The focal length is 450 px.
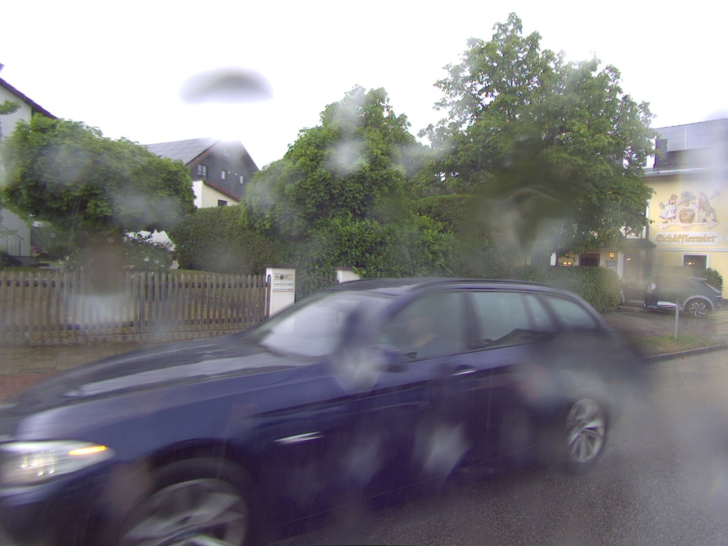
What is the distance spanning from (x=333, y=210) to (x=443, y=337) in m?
6.18

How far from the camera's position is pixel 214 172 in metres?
42.2

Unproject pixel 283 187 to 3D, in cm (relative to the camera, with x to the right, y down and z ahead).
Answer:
(-170, -174, 947)

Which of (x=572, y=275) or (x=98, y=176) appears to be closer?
(x=98, y=176)

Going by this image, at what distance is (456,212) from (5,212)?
60.0 feet

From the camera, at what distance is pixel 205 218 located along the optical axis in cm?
2136

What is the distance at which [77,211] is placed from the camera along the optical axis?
10736mm

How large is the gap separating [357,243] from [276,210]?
1848 mm

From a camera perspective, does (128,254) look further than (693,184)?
No

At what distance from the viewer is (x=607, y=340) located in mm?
3736

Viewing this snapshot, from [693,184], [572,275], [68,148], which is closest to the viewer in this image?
[68,148]

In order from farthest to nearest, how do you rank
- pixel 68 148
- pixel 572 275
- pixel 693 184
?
pixel 693 184
pixel 572 275
pixel 68 148

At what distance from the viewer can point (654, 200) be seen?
81.2 ft

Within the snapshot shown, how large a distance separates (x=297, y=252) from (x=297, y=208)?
1151 mm

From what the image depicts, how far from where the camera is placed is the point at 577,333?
3.66m

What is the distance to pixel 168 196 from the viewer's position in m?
10.9

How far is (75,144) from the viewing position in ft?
32.1

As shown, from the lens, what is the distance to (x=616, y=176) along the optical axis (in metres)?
14.6

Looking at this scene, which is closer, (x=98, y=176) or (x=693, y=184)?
(x=98, y=176)

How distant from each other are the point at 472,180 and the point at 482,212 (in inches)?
87.2

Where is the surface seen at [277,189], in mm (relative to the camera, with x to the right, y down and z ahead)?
(-1837, -1699, 9573)

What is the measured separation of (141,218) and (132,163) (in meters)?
1.24

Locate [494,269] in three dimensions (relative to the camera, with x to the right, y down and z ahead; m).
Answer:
(3.68, -0.10, 12.57)
